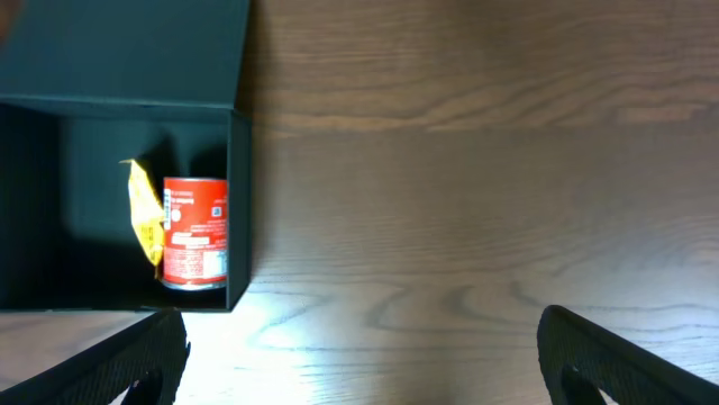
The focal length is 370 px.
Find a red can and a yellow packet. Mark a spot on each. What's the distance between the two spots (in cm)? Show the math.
Red can: pixel (196, 196), depth ≈ 32.5 cm
Yellow packet: pixel (146, 206), depth ≈ 34.6 cm
Gap across the image ≈ 5.8 cm
Depth gap = 34.6 - 32.5 = 2.1 cm
Distance = √(gap across the image² + depth gap²) = √(5.8² + 2.1²) = 6.2 cm
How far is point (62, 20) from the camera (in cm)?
32.0
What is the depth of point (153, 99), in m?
0.304
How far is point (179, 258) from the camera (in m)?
0.327
